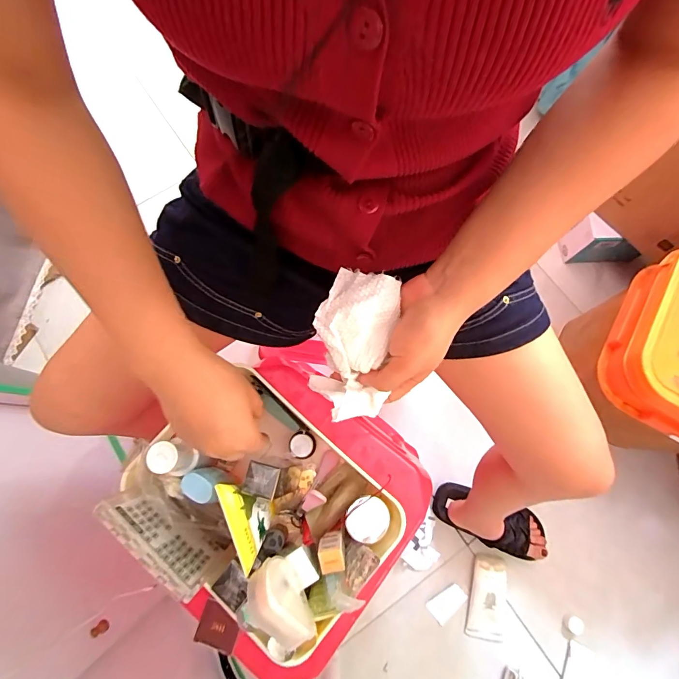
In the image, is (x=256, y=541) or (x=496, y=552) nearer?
(x=256, y=541)

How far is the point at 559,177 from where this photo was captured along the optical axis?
10.37 inches

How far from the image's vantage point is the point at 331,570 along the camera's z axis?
35.4 cm

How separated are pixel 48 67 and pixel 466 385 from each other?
471 mm

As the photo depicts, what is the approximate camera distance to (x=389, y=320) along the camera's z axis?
318mm

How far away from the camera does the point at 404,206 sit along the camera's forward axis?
285 millimetres

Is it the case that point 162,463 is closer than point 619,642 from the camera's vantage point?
Yes

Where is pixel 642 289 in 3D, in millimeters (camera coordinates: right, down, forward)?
(540, -88, 679)

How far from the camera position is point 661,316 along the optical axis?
2.006 ft

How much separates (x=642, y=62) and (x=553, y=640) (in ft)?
3.412

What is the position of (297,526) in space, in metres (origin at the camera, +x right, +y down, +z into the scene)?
(-0.048, 0.217, 0.440)

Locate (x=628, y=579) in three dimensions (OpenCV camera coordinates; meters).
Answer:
(0.629, 0.523, 0.830)

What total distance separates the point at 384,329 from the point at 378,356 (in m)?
0.024

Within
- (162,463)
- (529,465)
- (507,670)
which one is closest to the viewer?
(162,463)

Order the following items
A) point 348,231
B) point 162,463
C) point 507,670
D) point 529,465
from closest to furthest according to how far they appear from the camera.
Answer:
point 348,231, point 162,463, point 529,465, point 507,670

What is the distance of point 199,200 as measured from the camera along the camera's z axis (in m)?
0.397

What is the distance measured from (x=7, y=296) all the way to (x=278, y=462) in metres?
0.939

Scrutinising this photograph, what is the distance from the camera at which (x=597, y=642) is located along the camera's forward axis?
0.812 m

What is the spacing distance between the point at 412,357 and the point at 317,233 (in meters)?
0.126

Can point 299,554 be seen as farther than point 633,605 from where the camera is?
No

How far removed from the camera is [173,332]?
0.279 m

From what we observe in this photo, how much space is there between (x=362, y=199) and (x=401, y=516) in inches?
11.10

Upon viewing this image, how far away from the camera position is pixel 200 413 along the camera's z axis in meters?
0.286
